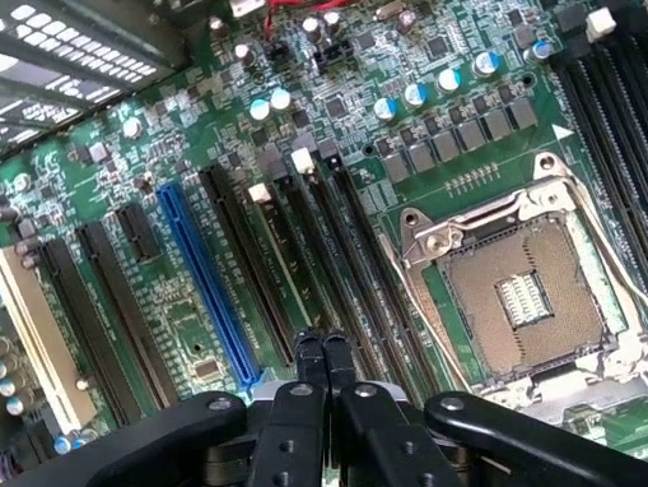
Operator: Tell me the width of the empty processor socket at (521, 293) in the real world.
Robot: 0.048 m
